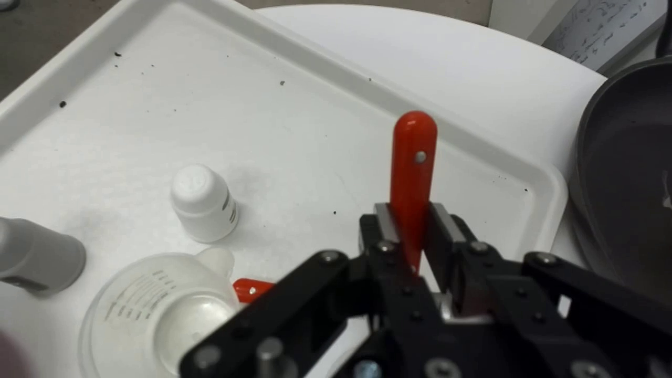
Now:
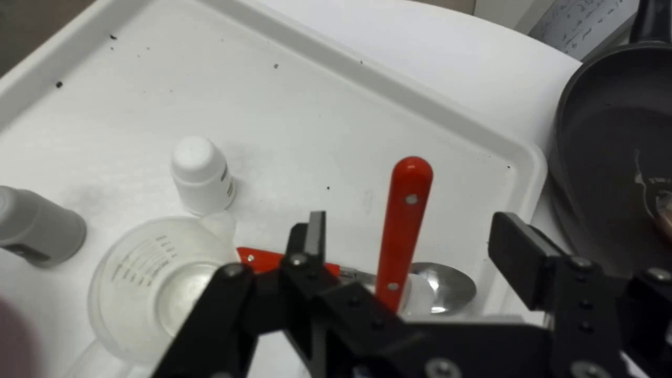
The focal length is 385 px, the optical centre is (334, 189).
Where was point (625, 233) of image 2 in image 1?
[652, 261]
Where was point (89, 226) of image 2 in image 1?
[89, 251]
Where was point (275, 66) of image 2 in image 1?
[281, 83]
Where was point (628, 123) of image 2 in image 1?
[654, 142]
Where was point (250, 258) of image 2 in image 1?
[251, 291]
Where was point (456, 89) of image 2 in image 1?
[470, 106]
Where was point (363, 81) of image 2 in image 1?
[372, 98]
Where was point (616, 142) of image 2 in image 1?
[641, 162]
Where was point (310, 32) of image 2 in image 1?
[317, 49]
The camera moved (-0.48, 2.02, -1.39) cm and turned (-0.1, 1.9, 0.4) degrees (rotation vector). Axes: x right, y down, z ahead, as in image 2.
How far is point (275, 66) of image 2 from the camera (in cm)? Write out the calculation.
Match in image 1: (281, 83)
Lens distortion: small
With the camera's turn undone = (281, 83) rotated by (0.1, -1.9, -0.4) degrees = (267, 82)
Parallax in y = 82 - 66 = 16 px
Pixels from centre = 82 - 189 = -107 px
Depth = (focal length · move down - pixels from centre · move ahead) / parallax = (385 · 2.02 - (-107) · (-1.39)) / 16 = (777.7 - 148.73) / 16 = 628.97 / 16 = 39.3 cm
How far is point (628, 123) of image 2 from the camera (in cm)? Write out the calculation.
Match in image 1: (654, 142)
Lens distortion: small
With the camera's turn undone = (654, 142) rotated by (0.1, -1.9, -0.4) degrees = (633, 140)
Parallax in y = 140 - 123 = 17 px
Pixels from centre = 140 - 189 = -49 px
Depth = (focal length · move down - pixels from centre · move ahead) / parallax = (385 · 2.02 - (-49) · (-1.39)) / 17 = (777.7 - 68.11) / 17 = 709.59 / 17 = 41.7 cm
